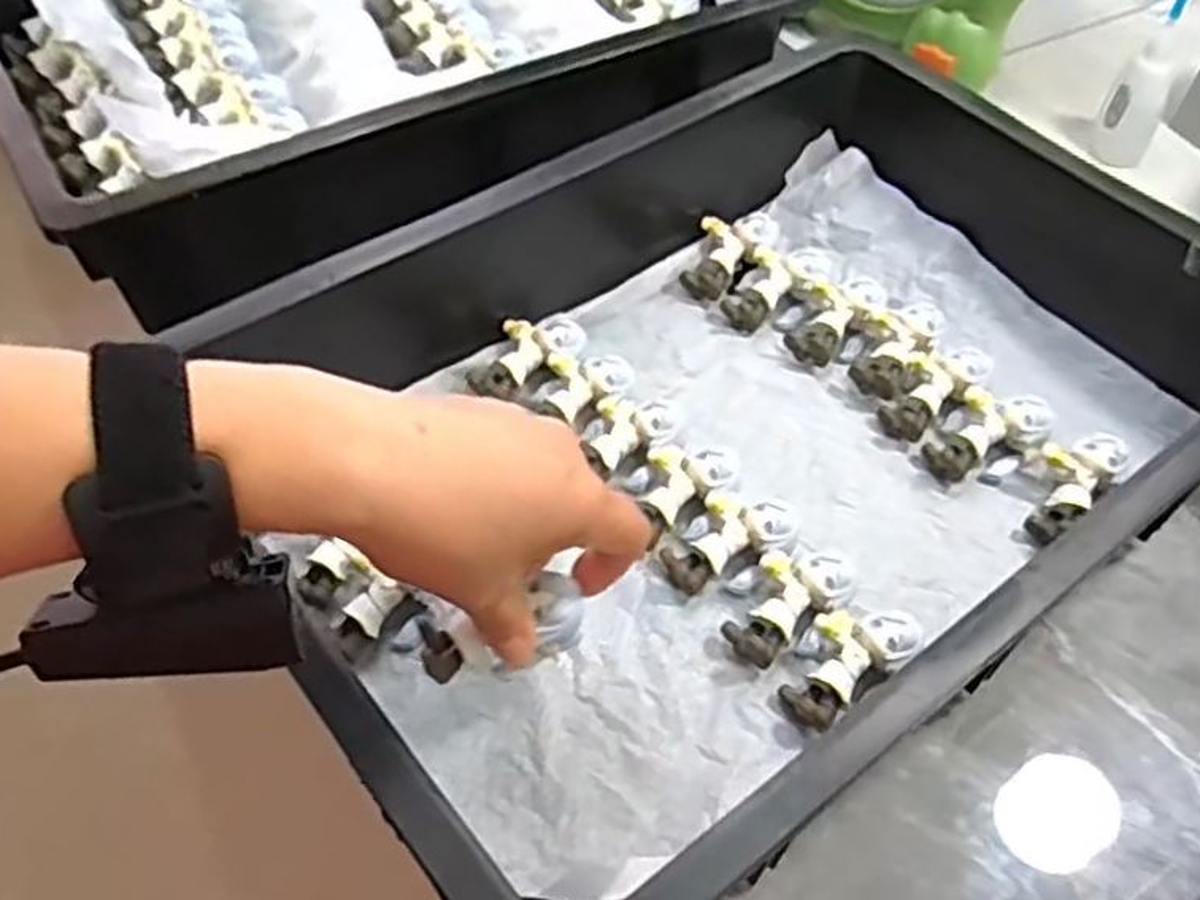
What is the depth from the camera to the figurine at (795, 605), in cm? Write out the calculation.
Edges: (733, 653), (842, 558)
True span across the line of sight ~ 6.2 cm
Apparent span = sqrt((842 - 733)**2 + (653 - 558)**2) = 145 px
Focal length ~ 970 px
Depth = focal length * true span / apparent span = 970 * 6.2 / 145 = 41.5 cm
